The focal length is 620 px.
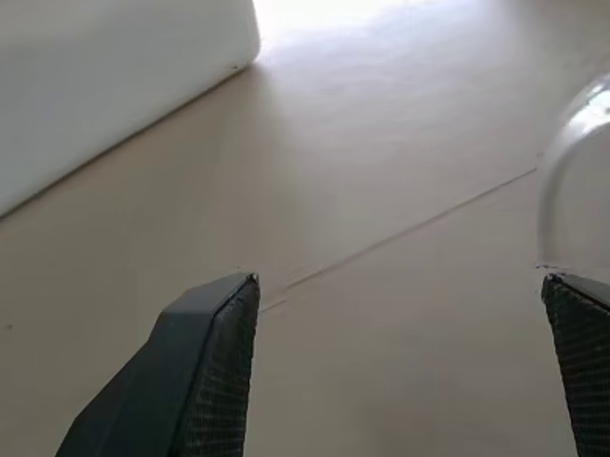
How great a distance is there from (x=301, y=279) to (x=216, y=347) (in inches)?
5.43

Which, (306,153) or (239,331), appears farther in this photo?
(306,153)

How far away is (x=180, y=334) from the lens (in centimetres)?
7.5

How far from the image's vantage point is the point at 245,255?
0.23m

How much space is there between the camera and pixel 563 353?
0.09 meters

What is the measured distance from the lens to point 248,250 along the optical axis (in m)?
0.23

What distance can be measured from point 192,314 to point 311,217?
0.16m

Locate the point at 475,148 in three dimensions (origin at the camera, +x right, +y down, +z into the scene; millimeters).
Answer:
(70, -32, 248)

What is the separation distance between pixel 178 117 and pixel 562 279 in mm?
293

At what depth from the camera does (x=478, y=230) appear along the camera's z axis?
0.21 metres

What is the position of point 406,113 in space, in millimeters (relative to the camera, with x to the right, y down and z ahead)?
(48, -54, 289)

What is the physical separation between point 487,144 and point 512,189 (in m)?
0.04

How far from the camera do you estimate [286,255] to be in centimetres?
22.5

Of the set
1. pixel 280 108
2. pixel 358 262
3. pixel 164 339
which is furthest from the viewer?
pixel 280 108

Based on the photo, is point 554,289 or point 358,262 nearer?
point 554,289

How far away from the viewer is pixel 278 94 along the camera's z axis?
1.140 feet

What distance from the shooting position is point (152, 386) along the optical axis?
0.07 metres

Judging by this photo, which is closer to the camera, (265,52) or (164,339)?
(164,339)

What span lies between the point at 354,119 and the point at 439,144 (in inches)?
2.16

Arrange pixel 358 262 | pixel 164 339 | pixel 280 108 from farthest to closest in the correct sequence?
pixel 280 108 > pixel 358 262 > pixel 164 339

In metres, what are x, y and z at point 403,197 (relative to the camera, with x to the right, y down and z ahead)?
(0.038, -0.012, 0.234)

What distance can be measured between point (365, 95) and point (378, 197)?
0.10 metres

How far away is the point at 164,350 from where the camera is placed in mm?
72
